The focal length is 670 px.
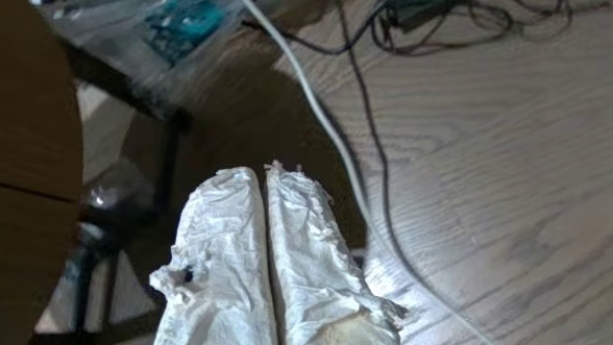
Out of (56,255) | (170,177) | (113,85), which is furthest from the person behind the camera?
(170,177)

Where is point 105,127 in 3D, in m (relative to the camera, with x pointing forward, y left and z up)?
(1.028, 0.315, 0.071)

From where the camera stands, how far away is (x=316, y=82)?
36.20 inches

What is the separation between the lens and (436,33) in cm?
87.9

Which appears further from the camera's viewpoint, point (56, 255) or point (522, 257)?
point (522, 257)

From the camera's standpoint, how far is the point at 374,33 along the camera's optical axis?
90.2 centimetres

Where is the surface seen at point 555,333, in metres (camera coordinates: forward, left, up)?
(0.812, -0.283, -0.187)

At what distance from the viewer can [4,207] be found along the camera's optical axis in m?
0.407

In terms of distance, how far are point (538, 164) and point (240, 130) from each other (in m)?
0.386

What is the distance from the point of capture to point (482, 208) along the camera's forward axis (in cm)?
84.6

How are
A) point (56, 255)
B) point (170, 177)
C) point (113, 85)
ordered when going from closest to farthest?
point (56, 255) → point (113, 85) → point (170, 177)

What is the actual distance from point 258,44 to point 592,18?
413 millimetres

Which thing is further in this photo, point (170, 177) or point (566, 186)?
point (170, 177)

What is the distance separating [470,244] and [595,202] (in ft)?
0.463

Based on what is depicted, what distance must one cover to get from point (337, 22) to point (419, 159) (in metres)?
0.213

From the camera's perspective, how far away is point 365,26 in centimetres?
90.6

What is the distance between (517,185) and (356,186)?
191 mm

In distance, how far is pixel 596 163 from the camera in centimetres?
81.6

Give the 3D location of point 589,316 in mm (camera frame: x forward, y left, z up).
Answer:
(805, -316, -165)

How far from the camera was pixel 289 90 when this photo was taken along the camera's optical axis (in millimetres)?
945

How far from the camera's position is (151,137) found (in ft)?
3.277

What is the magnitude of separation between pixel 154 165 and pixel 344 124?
29.2cm
